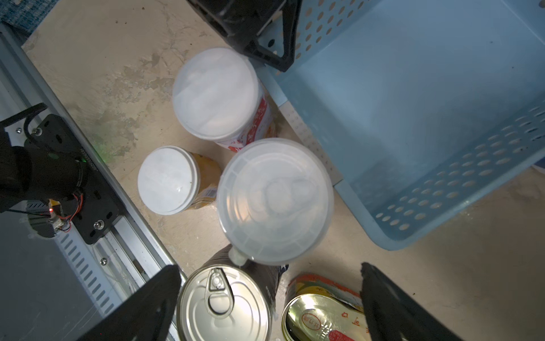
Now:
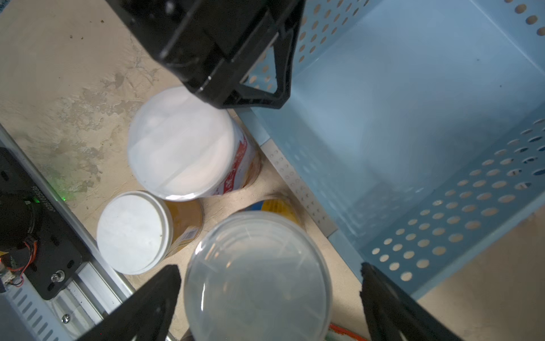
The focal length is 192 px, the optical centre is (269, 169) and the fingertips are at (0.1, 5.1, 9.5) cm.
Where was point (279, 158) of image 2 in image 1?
[295, 117]
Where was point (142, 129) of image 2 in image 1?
[184, 82]
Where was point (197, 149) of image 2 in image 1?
[228, 98]
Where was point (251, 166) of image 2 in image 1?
[269, 131]
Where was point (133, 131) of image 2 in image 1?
[177, 85]
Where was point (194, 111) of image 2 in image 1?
[227, 66]
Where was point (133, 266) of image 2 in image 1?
[166, 207]
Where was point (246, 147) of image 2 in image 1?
[266, 106]
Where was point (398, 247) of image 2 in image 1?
[400, 209]
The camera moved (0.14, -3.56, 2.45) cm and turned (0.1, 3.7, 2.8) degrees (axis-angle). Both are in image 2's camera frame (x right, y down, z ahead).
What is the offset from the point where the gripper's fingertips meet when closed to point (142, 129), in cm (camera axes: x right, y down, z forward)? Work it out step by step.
Same point in image 1: (184, 82)
Lens distortion: small, but non-square pixels can throw off triangulation
Depth ≈ 11.7 cm
Right of the camera = (x - centre x) · depth / focal length = (142 - 269) · 11.7 / 192 = -7.7 cm
Down from the camera = (y - centre y) · depth / focal length = (129 - 169) · 11.7 / 192 = -2.4 cm
Offset = (right, down, depth) - fingertips = (-7.7, -2.4, 11.7) - (0.1, 5.1, 9.5) = (-7.8, -7.5, 2.2) cm
Would closing now pinch that exact spot? no
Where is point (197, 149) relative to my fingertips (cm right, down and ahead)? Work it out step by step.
Same point in image 1: (228, 98)
Lens distortion: small, but non-square pixels can throw off triangulation
Depth ≈ 11.3 cm
Right of the camera = (x - centre x) · depth / focal length = (197 - 269) · 11.3 / 192 = -4.2 cm
Down from the camera = (y - centre y) · depth / focal length = (149 - 169) · 11.3 / 192 = -1.2 cm
Offset = (right, down, depth) - fingertips = (-4.2, -1.2, 11.3) - (0.1, 5.1, 9.5) = (-4.3, -6.3, 1.8) cm
Would closing now pinch that exact spot? no
